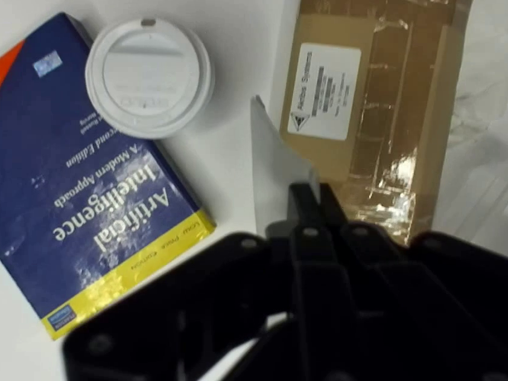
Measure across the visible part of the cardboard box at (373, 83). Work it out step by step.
True span ≈ 14.4 cm
Edge pixels: (289, 68), (453, 99)
Span in the image = √((453 − 289)² + (99 − 68)²) = 167 px
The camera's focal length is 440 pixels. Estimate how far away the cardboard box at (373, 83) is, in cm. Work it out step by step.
Depth = focal length × true span ÷ span in the image = 440 × 14.4 ÷ 167 = 37.9 cm
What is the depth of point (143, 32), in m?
0.307
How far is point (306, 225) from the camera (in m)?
0.132
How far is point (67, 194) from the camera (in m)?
0.401
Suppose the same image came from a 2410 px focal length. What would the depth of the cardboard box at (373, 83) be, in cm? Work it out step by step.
Depth = focal length × true span ÷ span in the image = 2410 × 14.4 ÷ 167 = 207.8 cm
